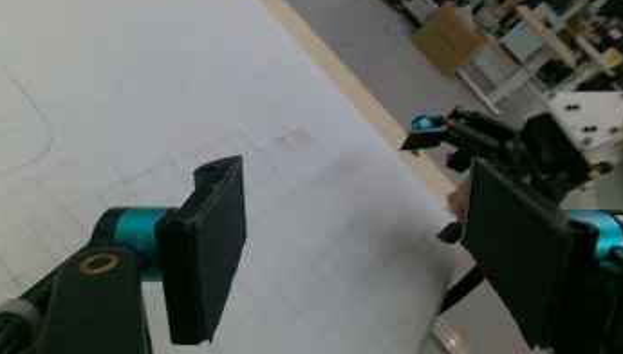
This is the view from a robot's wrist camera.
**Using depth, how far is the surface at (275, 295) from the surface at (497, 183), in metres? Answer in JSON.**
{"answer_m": 0.218}

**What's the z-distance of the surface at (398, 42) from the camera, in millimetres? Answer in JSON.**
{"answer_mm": 2825}

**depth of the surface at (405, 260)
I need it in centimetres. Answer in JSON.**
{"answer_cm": 38.7}

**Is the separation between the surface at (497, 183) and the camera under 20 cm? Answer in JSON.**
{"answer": true}

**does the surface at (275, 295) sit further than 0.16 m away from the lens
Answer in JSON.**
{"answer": true}

